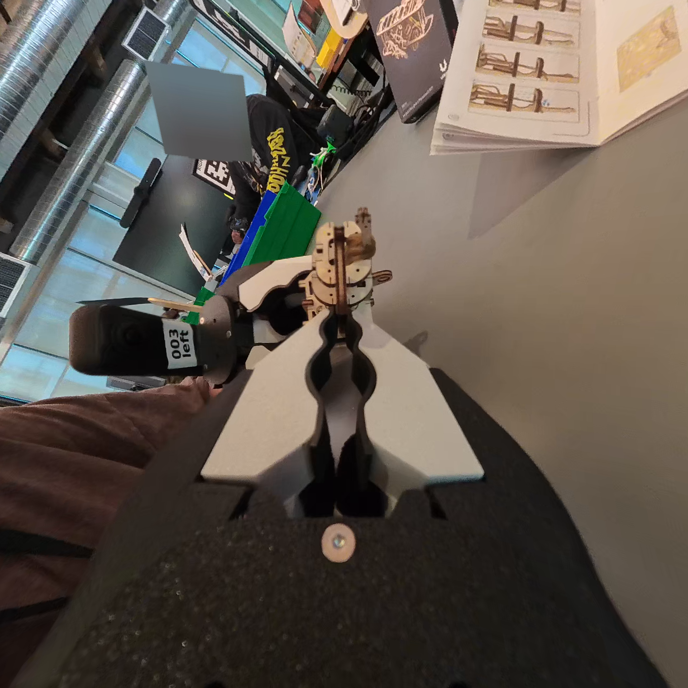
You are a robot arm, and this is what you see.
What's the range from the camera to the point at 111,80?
I'd estimate 12.5 ft.

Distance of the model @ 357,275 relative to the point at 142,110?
I'd say 20.7 ft.

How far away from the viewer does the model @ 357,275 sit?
I'd estimate 0.4 ft.

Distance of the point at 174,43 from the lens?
The camera is 14.0 ft from the point at 174,43.

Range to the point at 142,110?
That's 14.4 ft.

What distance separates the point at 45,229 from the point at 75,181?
Around 2.3 ft.

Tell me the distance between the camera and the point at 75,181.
12.1 ft from the camera.

